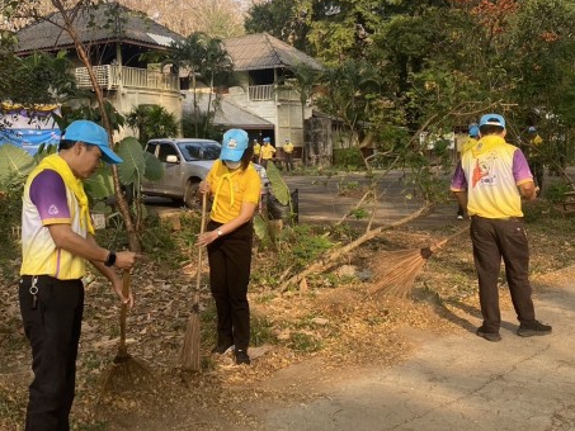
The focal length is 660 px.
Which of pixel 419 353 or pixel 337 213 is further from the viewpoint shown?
pixel 337 213

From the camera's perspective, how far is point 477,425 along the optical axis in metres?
4.04

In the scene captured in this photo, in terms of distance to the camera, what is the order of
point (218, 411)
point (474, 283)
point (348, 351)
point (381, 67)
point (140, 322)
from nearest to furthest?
point (218, 411) → point (348, 351) → point (140, 322) → point (474, 283) → point (381, 67)

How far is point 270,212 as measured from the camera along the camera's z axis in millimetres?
10826

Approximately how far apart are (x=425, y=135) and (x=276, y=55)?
1314 inches

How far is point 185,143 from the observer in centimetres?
1709

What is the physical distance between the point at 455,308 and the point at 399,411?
276 cm

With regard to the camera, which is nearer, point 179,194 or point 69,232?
point 69,232

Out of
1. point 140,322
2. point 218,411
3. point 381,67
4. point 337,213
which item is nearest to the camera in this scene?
point 218,411

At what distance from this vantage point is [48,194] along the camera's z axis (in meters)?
3.17

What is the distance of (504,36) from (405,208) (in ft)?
15.7

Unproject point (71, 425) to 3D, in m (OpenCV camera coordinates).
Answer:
(-1.30, 1.26, 3.96)

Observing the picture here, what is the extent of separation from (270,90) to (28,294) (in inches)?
1536

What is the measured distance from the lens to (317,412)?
4.28 metres

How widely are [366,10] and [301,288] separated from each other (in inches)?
1470

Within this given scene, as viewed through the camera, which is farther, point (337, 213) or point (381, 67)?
point (381, 67)

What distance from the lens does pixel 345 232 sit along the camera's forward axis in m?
9.97

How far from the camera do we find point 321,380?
487 centimetres

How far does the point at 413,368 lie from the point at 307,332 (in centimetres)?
117

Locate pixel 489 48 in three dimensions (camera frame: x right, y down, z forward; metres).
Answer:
(4.74, -3.92, 15.75)

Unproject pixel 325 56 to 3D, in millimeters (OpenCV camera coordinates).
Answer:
(2566, -10754, 45037)

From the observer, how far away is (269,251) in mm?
9040

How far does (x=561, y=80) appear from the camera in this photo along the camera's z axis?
13.7 m
